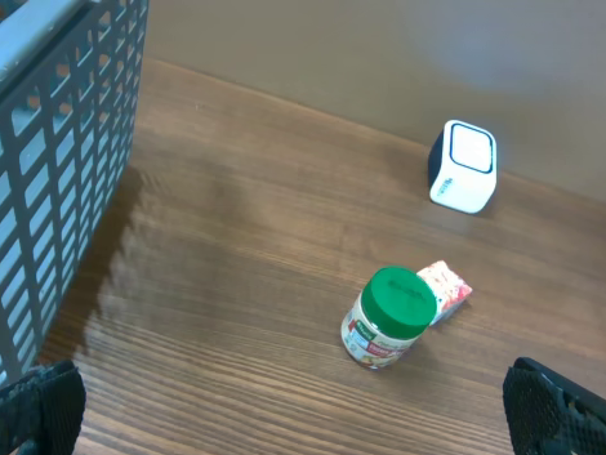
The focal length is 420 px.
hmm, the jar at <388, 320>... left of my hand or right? right
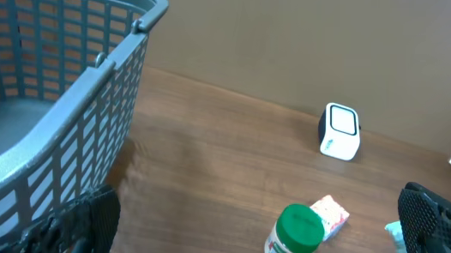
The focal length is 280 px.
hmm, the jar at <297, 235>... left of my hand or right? right
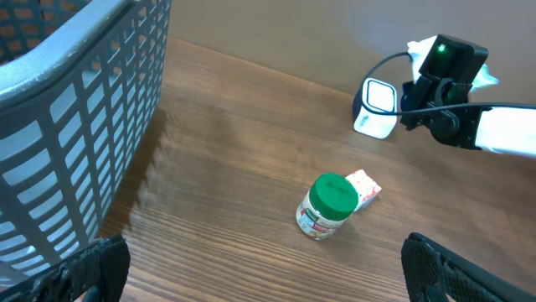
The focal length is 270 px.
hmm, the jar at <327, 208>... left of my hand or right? right
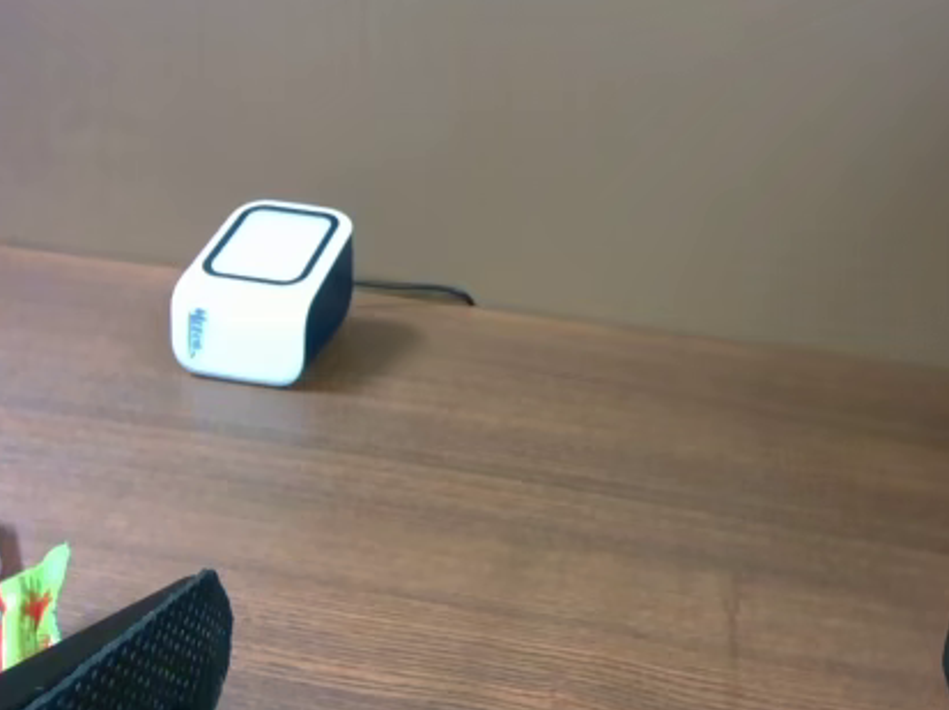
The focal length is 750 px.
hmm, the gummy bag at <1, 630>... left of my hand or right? left
